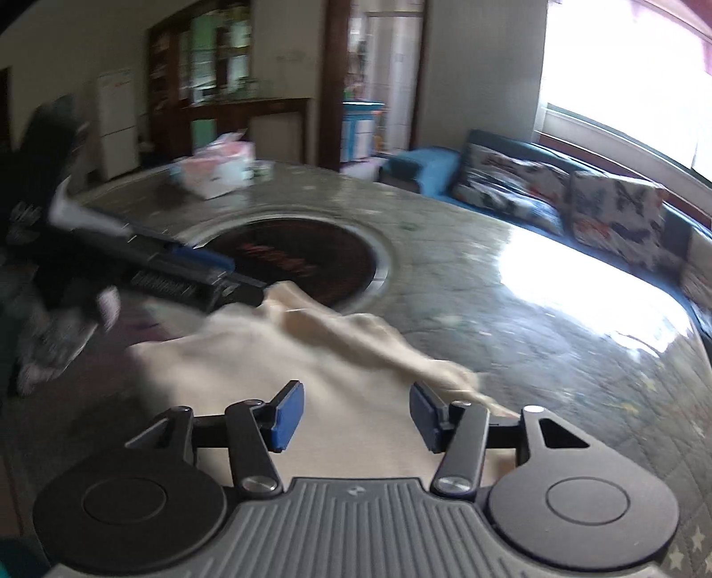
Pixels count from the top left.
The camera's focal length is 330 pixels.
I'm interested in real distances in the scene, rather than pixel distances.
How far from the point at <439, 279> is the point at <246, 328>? Looks like 21.3 centimeters.
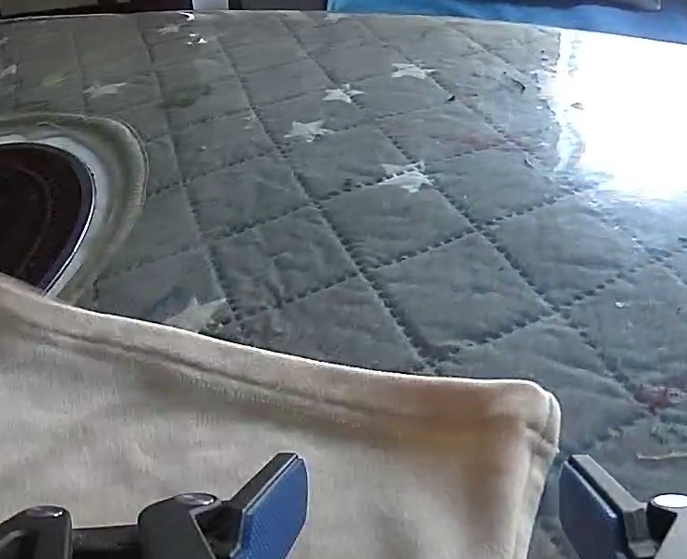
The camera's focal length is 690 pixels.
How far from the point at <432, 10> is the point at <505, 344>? Looks like 131.1 centimeters.
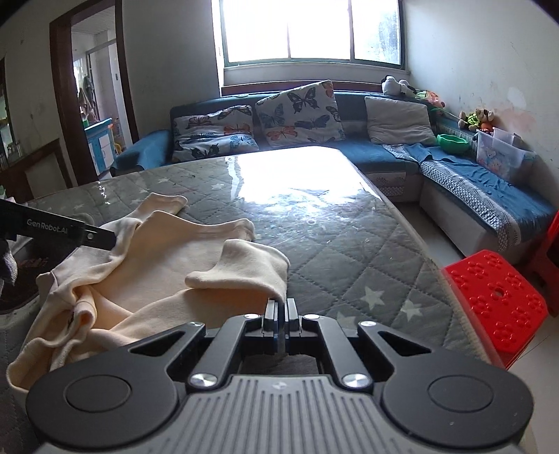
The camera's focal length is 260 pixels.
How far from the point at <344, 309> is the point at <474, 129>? Looks like 210.8 centimeters.
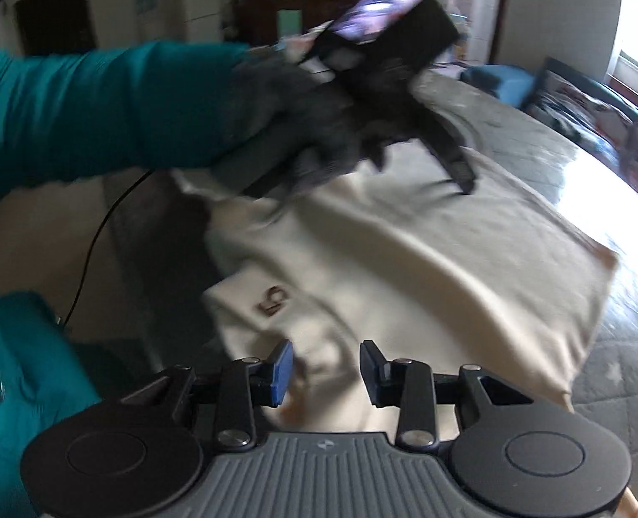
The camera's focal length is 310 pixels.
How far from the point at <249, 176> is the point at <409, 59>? Looks like 13.0 centimeters.
